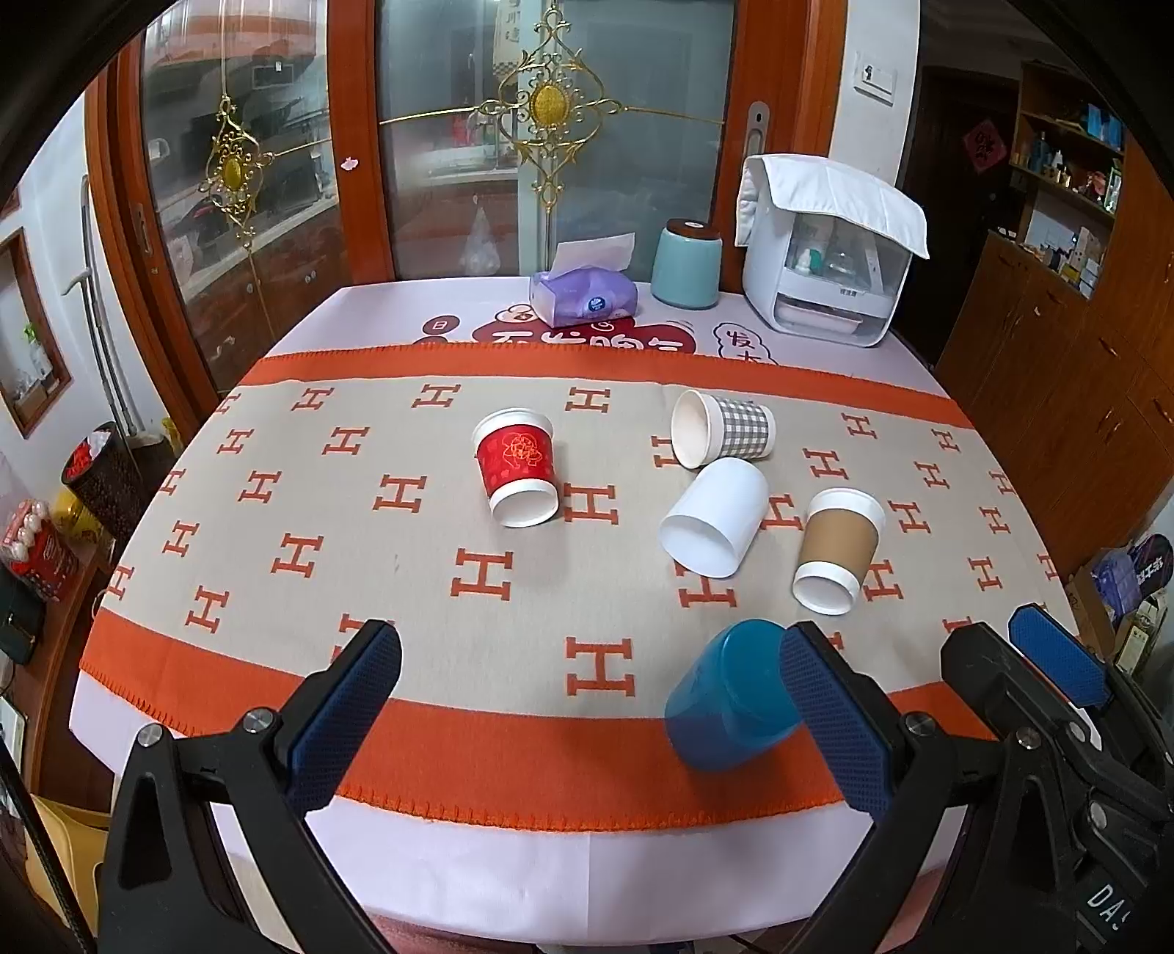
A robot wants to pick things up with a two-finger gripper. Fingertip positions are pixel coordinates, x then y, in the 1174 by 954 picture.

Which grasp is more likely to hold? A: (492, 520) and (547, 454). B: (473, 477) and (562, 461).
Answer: B

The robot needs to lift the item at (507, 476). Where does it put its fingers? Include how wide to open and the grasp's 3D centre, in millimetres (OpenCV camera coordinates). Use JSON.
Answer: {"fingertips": [[469, 478], [565, 462]], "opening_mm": 81, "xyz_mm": [-55, -23, 371]}

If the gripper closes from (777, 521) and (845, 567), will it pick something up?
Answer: No

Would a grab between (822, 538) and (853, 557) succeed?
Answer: No

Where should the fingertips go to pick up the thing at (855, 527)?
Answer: [[795, 528], [876, 575]]

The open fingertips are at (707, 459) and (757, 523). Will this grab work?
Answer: No

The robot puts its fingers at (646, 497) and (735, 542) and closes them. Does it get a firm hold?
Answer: No

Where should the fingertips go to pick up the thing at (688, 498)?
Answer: [[677, 490], [767, 540]]

